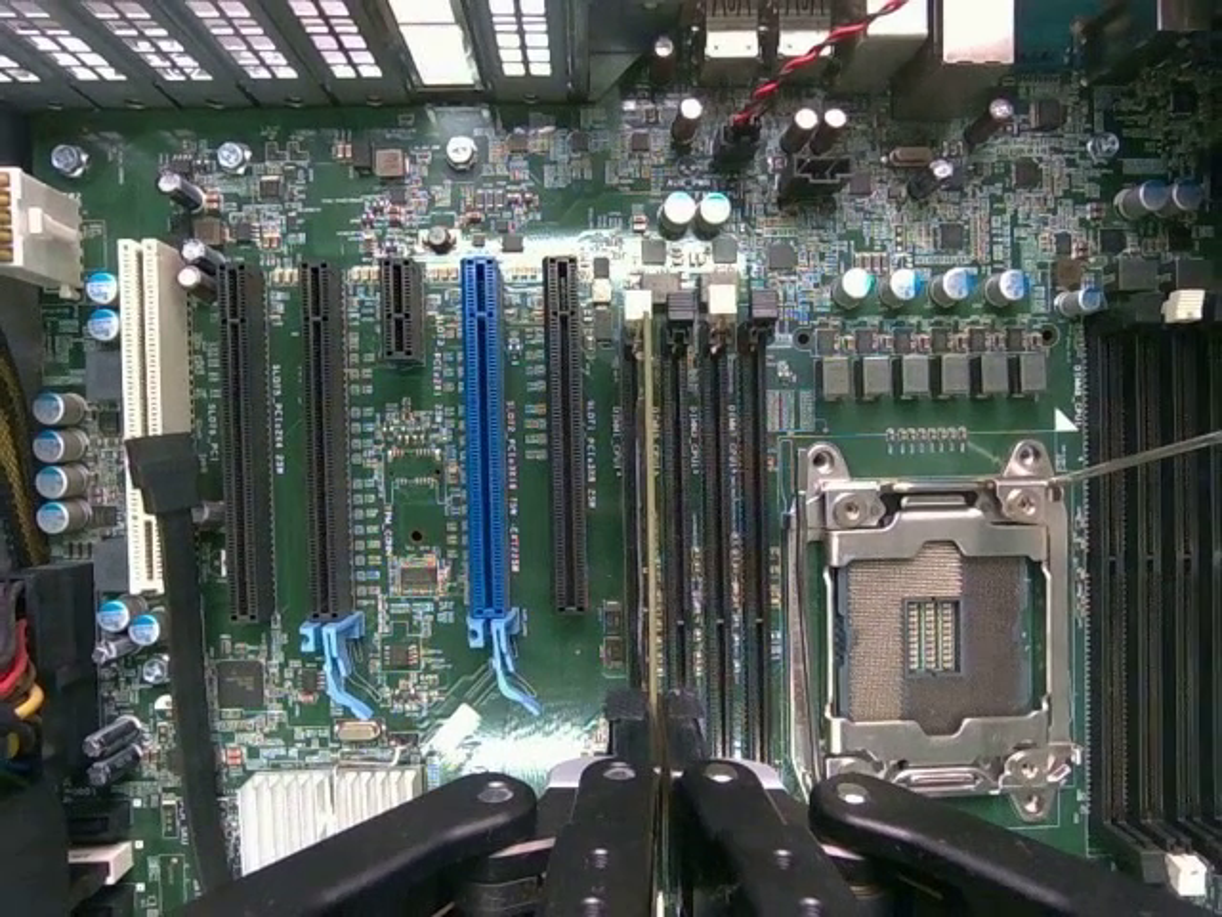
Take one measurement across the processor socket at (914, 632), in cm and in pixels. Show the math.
True span: about 7.3 cm
Opposite edges: (801, 637), (1069, 626)
Apparent span = sqrt((1069 - 801)^2 + (637 - 626)^2) = 268 px
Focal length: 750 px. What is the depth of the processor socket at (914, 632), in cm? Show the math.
Distance from the camera = focal length * true span / apparent span = 750 * 7.3 / 268 = 20.4 cm
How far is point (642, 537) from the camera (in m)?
0.197
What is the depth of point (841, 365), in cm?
19.6
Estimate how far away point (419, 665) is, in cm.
19.7
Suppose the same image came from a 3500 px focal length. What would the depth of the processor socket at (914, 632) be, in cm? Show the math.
Distance from the camera = focal length * true span / apparent span = 3500 * 7.3 / 268 = 95.3 cm
